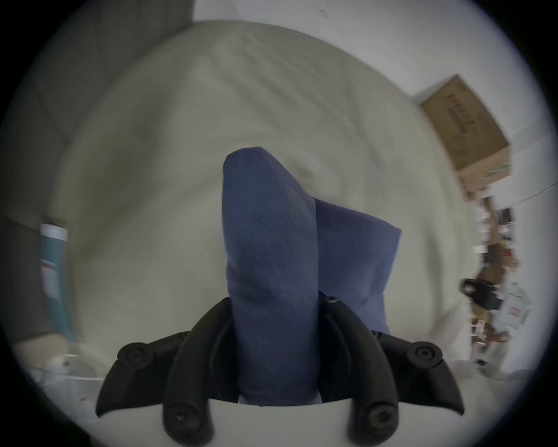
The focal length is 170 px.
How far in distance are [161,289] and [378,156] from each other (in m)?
0.367

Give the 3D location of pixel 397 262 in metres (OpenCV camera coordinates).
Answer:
(0.179, 0.058, 0.205)

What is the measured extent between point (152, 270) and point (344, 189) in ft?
0.794

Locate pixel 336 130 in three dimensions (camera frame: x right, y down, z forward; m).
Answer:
(0.091, -0.149, 0.228)

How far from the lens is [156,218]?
14.1cm

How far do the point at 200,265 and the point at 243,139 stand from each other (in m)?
0.149

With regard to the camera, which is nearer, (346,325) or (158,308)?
(346,325)

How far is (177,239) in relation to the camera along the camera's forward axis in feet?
0.474

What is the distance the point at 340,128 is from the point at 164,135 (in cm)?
26.3

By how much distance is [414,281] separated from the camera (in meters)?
0.210

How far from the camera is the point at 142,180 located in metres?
0.140

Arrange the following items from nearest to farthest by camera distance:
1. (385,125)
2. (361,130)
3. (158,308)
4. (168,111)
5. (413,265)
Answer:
(158,308), (168,111), (413,265), (361,130), (385,125)

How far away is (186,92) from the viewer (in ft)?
0.571

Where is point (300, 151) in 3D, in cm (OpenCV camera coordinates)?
(2.8, -9.3, 19.7)

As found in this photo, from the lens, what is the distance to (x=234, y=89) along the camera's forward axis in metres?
0.195

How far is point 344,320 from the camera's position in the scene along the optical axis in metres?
0.068

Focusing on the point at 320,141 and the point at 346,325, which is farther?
the point at 320,141

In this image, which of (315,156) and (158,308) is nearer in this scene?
(158,308)

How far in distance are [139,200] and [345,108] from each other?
36.9 centimetres

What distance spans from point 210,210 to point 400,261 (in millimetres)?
270

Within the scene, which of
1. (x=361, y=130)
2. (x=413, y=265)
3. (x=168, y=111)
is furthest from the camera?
(x=361, y=130)

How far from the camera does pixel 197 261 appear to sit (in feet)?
0.480

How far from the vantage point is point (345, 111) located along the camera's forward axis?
25.4 centimetres
